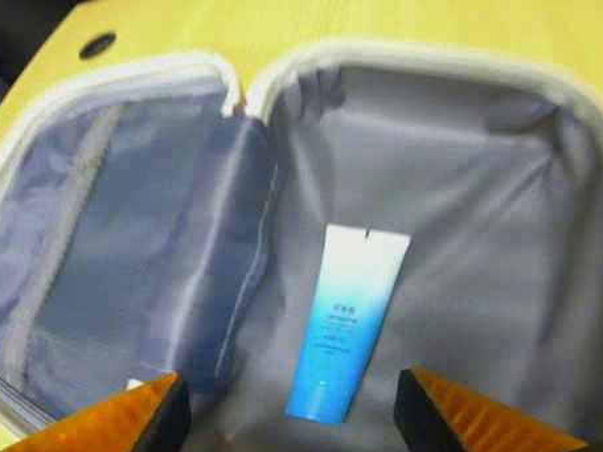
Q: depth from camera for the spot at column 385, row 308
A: about 21.8 centimeters
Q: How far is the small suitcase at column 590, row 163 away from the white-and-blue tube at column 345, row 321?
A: about 17.0 centimeters
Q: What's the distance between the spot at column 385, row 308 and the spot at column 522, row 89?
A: about 16.7 centimeters
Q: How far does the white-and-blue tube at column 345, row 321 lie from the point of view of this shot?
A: about 21.4 centimeters
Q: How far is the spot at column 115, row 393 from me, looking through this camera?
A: about 19.0 centimeters
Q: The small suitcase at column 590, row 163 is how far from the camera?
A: about 19.4 centimeters
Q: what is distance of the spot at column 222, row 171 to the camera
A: about 20.0 centimeters
